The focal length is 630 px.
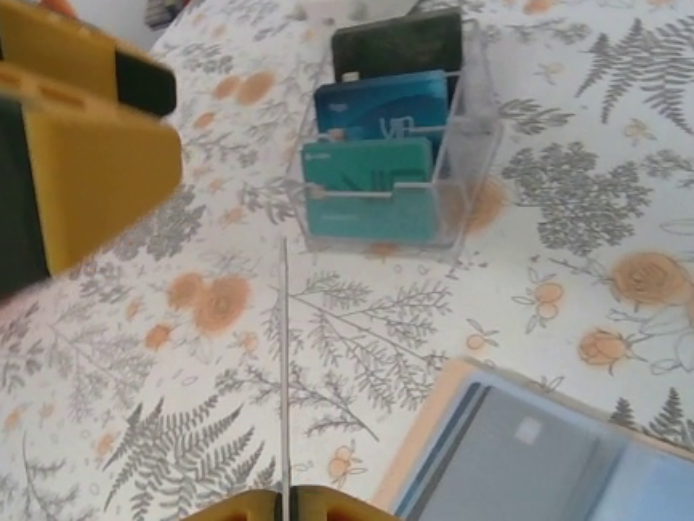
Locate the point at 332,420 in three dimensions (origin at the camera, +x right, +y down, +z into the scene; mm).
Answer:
(-8, 86, 335)

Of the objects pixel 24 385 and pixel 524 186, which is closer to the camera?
pixel 524 186

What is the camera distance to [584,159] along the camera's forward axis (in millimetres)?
355

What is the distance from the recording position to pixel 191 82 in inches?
24.37

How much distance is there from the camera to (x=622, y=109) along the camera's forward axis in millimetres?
361

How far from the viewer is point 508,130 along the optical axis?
15.41 inches

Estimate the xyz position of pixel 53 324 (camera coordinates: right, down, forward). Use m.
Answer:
(-0.248, 0.054, 0.509)

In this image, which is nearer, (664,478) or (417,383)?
(664,478)

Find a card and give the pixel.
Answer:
(286,342)

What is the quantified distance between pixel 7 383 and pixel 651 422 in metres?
0.47

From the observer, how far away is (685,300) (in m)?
0.29

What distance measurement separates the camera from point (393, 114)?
14.67 inches

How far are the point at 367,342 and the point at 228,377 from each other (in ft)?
0.31

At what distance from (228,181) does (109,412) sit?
0.20 metres

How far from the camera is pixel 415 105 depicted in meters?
0.36

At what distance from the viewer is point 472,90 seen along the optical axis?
35.9 cm

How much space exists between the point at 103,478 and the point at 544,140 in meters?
0.34
